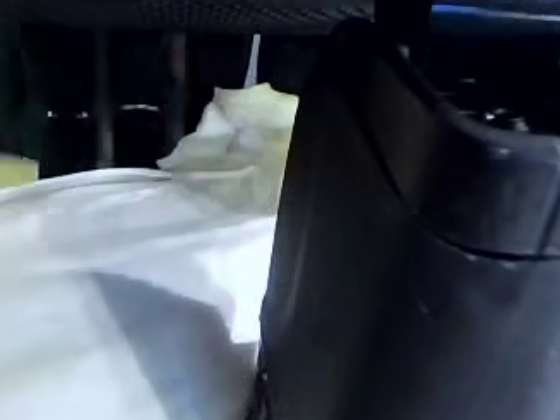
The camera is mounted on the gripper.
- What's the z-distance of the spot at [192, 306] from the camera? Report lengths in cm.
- approximately 8.7 centimeters
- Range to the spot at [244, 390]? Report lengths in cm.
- approximately 8.9 centimeters
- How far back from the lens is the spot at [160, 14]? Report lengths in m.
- approximately 0.076 meters
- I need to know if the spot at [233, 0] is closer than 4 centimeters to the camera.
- no
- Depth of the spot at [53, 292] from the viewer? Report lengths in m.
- approximately 0.080 meters
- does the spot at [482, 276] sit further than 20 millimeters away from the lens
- yes
